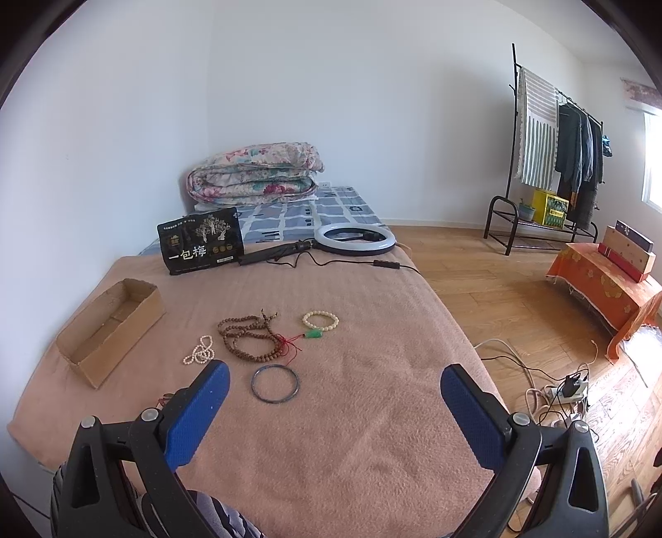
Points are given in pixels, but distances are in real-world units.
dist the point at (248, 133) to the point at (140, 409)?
1.76m
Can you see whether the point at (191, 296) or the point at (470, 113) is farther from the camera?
the point at (470, 113)
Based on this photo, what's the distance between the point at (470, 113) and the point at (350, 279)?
1.91m
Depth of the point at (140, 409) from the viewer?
0.28m
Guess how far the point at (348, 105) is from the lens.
1.43m
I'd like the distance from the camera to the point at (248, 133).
1.47m
